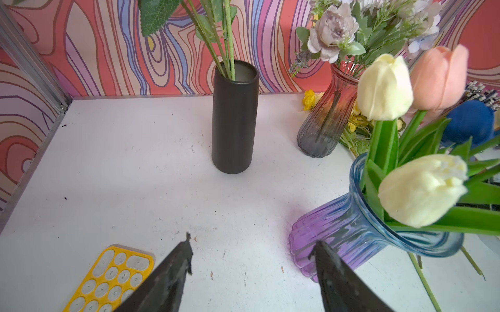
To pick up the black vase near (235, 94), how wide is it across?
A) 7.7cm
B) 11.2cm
A)
